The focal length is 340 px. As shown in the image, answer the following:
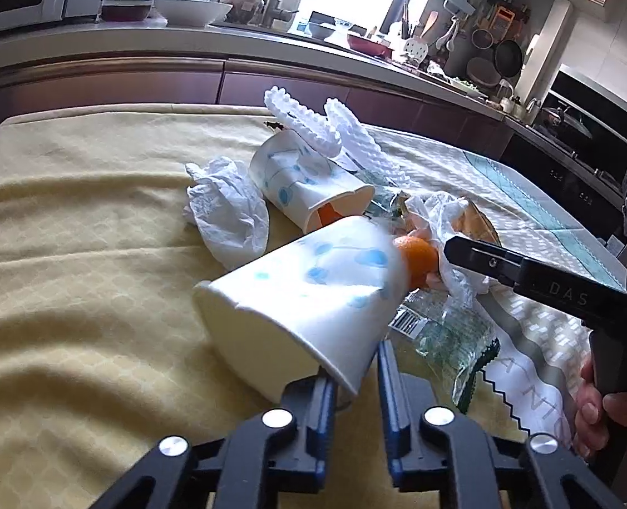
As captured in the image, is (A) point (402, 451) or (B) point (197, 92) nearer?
(A) point (402, 451)

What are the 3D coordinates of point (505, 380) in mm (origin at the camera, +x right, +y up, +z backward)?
(119, -79, -180)

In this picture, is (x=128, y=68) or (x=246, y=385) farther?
(x=128, y=68)

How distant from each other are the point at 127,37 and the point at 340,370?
0.59 m

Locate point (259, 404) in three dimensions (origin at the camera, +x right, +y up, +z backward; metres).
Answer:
(-0.024, -0.062, -0.133)

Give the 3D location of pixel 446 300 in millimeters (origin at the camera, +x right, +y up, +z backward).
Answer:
(80, -28, -195)

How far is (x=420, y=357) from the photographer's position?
0.17 meters

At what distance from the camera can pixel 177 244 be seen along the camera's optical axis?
194 millimetres

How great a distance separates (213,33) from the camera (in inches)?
19.78

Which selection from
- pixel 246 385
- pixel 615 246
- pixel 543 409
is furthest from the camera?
pixel 615 246

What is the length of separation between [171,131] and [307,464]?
0.33m

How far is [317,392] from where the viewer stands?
0.09 metres

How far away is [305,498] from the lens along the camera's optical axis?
10.5 cm

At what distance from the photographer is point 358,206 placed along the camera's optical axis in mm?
253

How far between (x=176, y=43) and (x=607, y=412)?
702 millimetres

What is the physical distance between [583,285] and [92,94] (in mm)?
652

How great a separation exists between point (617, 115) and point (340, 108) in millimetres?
1896

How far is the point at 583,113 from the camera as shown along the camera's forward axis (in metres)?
1.30

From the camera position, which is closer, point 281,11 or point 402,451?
point 402,451

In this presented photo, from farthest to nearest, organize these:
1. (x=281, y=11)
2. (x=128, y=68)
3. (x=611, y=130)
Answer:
1. (x=611, y=130)
2. (x=281, y=11)
3. (x=128, y=68)

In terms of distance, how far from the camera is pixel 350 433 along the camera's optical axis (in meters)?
0.13

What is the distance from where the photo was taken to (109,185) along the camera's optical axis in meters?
0.21

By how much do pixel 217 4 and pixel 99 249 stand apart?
0.64 m
